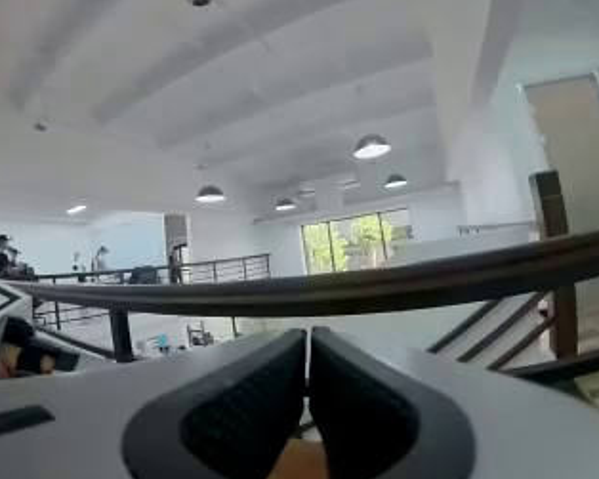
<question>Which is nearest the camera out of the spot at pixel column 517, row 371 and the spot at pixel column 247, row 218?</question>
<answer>spot at pixel column 517, row 371</answer>
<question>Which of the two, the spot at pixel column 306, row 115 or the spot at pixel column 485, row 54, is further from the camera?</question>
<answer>spot at pixel column 306, row 115</answer>
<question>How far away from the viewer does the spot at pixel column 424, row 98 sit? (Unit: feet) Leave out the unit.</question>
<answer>16.0</answer>
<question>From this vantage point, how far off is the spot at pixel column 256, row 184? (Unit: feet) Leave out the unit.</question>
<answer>21.4</answer>
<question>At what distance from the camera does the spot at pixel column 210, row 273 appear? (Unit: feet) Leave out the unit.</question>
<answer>19.3</answer>
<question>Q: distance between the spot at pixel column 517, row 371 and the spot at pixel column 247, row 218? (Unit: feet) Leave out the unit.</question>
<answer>20.2</answer>
